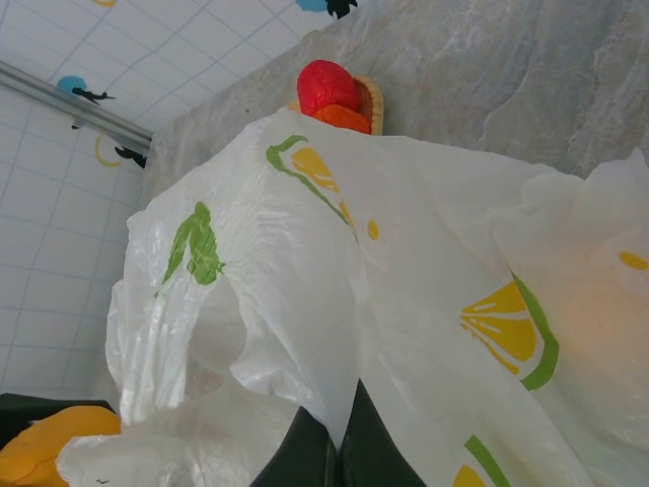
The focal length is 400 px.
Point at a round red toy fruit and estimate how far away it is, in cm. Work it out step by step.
Pixel: (326, 85)
Opposite edges: (297, 89), (354, 84)
Span in the image = √((354 - 297)² + (89 - 84)²) = 57 px
True span ≈ 5.7 cm
Distance from the camera = focal length · true span / span in the image = 400 · 5.7 / 57 = 40.0 cm
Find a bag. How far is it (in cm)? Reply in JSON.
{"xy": [514, 301], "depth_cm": 21.8}
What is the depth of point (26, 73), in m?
0.714
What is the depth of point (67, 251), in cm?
75.7
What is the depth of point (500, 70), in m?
0.325
